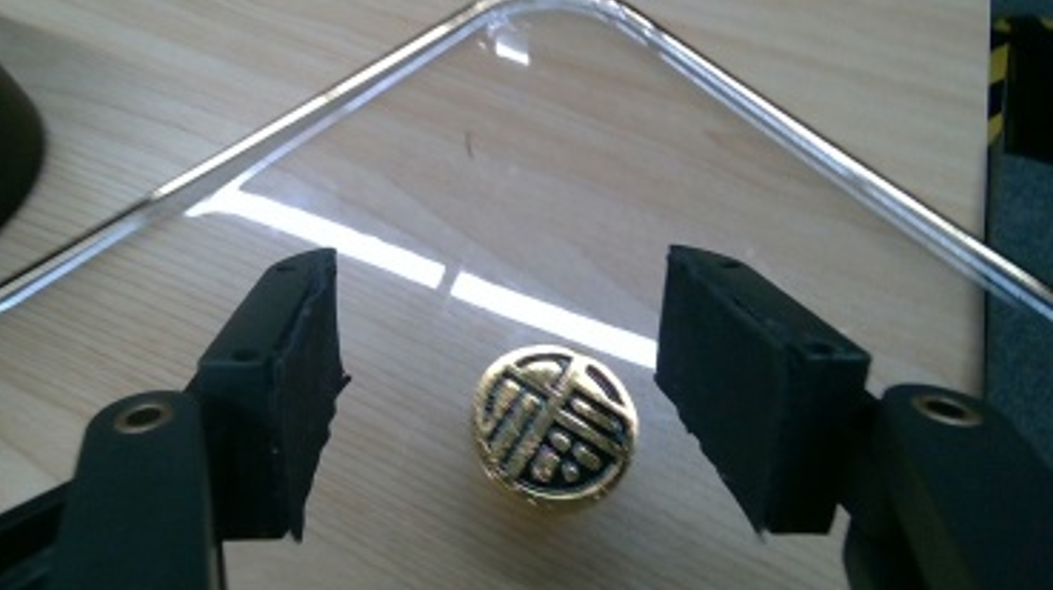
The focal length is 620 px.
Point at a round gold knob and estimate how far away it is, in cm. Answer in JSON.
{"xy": [555, 411], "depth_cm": 12.5}
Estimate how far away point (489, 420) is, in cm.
12.5
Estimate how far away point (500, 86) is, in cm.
20.6
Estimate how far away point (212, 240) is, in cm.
17.9
